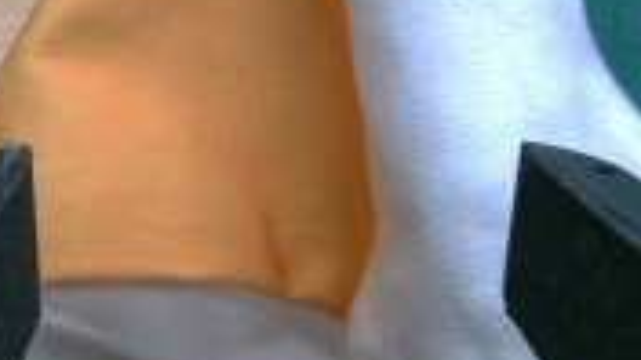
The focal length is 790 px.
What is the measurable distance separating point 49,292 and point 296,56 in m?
0.076

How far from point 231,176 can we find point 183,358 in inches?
1.67

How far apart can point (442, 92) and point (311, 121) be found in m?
0.052

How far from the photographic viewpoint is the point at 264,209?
0.179 meters

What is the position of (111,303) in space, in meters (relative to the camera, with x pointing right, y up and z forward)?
(-0.044, -0.026, 0.161)

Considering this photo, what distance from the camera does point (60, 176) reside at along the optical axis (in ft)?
0.496

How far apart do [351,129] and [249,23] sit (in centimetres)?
3.4

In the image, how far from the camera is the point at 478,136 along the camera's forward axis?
0.440ft

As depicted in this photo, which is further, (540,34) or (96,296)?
(96,296)

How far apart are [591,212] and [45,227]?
0.102 meters

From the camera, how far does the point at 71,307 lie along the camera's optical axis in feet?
0.518

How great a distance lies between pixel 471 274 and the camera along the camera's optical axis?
0.432 ft

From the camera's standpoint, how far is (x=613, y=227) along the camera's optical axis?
85 mm

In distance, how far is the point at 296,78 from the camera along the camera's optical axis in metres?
0.181

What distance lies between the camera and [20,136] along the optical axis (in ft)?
0.492

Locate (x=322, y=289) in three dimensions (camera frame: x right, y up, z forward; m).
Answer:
(0.000, -0.025, 0.185)

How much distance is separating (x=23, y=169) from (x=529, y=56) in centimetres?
8.4

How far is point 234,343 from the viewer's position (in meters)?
0.182

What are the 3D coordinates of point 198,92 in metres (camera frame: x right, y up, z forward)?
(-0.027, 0.019, 0.173)
